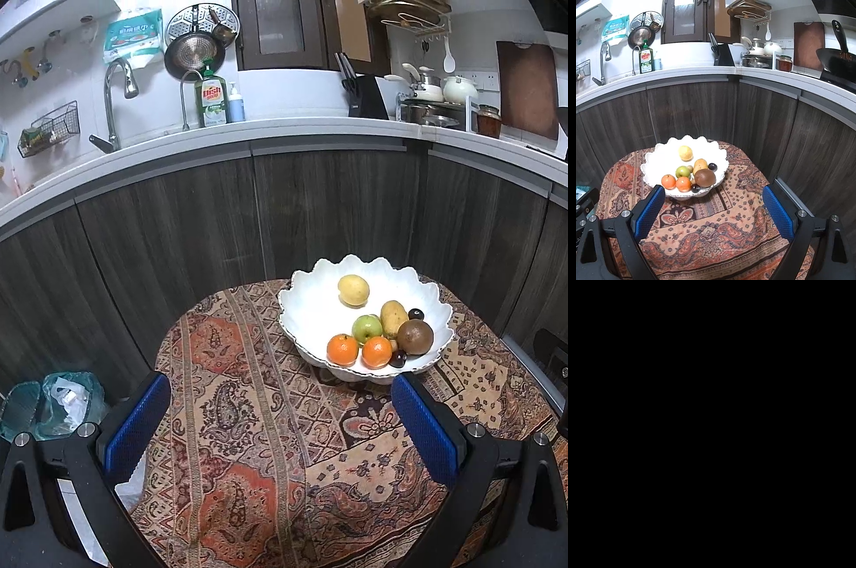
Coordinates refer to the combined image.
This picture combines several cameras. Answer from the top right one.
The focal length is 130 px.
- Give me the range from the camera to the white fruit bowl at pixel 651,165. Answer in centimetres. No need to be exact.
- Depth: 41 centimetres.
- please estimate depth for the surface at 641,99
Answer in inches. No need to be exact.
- It's 20 inches away.
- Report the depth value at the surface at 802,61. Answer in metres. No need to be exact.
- The camera is 0.68 metres from the surface at 802,61.
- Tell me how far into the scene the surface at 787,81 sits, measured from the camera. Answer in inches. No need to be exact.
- It's 13 inches away.
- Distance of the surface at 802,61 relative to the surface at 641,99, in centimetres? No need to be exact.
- 103 centimetres
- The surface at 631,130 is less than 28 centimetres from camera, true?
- no
